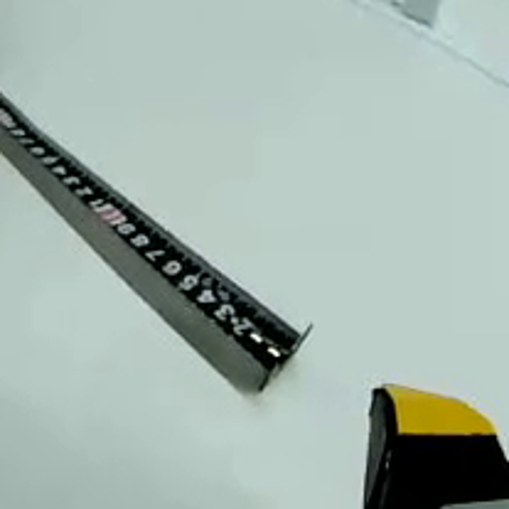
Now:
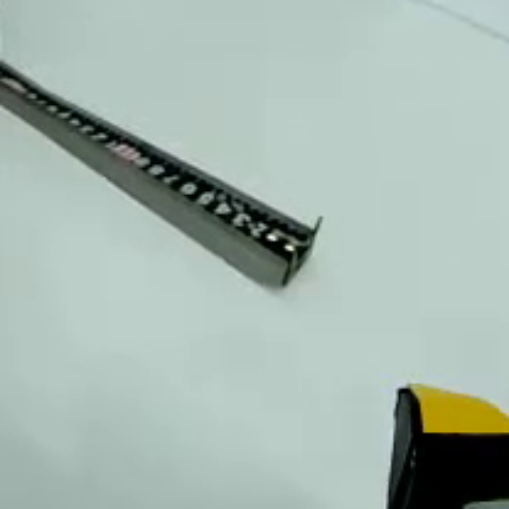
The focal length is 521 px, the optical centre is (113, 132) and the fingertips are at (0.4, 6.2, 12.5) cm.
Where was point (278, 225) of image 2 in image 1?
[264, 324]
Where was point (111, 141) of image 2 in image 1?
[97, 199]
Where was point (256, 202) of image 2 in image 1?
[244, 294]
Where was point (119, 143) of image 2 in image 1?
[104, 203]
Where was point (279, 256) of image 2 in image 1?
[259, 362]
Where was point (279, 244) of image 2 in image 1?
[261, 347]
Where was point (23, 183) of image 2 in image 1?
[0, 225]
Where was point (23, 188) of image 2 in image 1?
out of view
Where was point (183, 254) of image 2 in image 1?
[158, 337]
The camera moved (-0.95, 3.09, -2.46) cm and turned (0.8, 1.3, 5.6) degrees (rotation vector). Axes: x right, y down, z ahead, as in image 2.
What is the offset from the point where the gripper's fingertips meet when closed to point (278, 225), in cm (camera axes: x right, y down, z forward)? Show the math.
In image 1: (264, 324)
Lens distortion: too large to triangulate
Depth by eye ≈ 21.3 cm
Right of the camera ≈ 7.1 cm
Down from the camera ≈ 4.0 cm
Offset = (right, down, depth) - fingertips = (7.1, 4.0, 21.3) - (0.4, 6.2, 12.5) = (6.7, -2.2, 8.8) cm
Would closing now pinch that exact spot? no
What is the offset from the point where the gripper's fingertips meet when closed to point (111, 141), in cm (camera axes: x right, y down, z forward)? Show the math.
In image 1: (97, 199)
Lens distortion: small
With the camera's turn undone = (97, 199) rotated by (-0.8, -1.3, -5.6) degrees = (92, 208)
Parallax in y = 208 - 141 = 67 px
Pixels from centre = 208 - 132 = 76 px
Depth = (focal length × move down - pixels from centre × move ahead) / parallax = (521 × 3.09 - 76 × (-2.46)) / 67 = (1609.89 - (-186.96)) / 67 = 1796.85 / 67 = 26.8 cm
Right of the camera = (x - centre x) × depth / focal length = (111 - 113) × 26.8 / 521 = -0.1 cm
Down from the camera = (y - centre y) × depth / focal length = (141 - 132) × 26.8 / 521 = 0.5 cm
Offset = (right, down, depth) - fingertips = (-0.1, 0.5, 26.8) - (0.4, 6.2, 12.5) = (-0.5, -5.7, 14.3) cm
Would closing now pinch that exact spot? no
